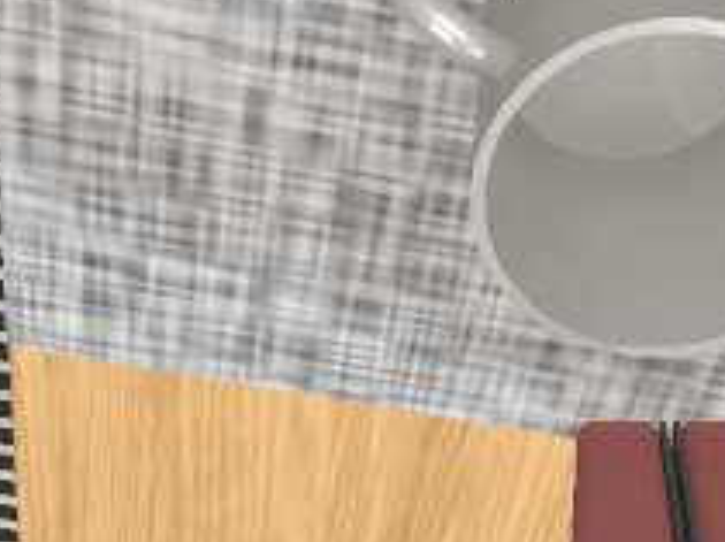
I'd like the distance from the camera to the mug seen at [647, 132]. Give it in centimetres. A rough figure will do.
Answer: 33
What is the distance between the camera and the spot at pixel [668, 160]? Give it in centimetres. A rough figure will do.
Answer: 33
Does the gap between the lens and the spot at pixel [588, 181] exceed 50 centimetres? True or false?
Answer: False
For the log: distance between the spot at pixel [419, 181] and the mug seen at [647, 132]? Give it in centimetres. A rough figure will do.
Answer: 7
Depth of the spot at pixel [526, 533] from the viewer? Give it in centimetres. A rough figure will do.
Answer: 44
